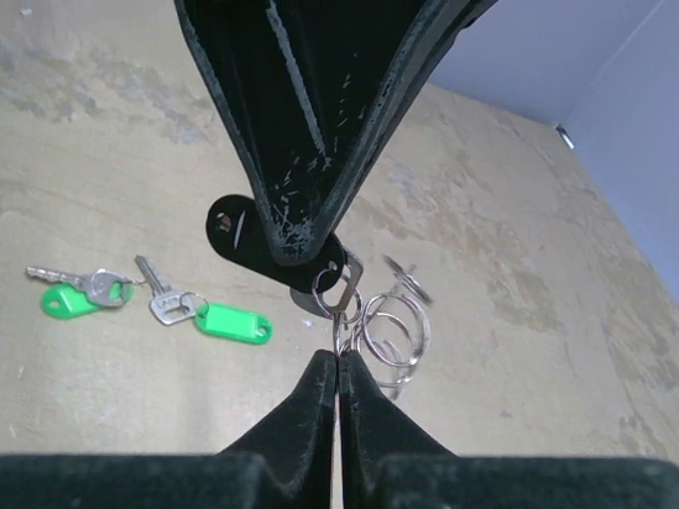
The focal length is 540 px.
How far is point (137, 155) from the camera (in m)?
0.388
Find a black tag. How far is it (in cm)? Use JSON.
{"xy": [235, 237], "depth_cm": 16.8}
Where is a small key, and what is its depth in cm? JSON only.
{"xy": [173, 309], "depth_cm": 31.9}
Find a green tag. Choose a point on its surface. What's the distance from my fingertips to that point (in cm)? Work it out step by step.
Where the fingertips would meet: at (336, 360), depth ≈ 15.0 cm
Green tag: at (225, 321), depth ≈ 32.6 cm
Forward = object depth - fingertip depth = 32.6 - 15.0 = 17.6 cm
Right of the fingertips ≈ -6.9 cm
Down from the fingertips ≈ -0.5 cm
Distance = √(forward² + right² + down²) = √(17.6² + (-6.9)² + (-0.5)²) = 18.9 cm
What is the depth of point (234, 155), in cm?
43.6
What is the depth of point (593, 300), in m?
0.537
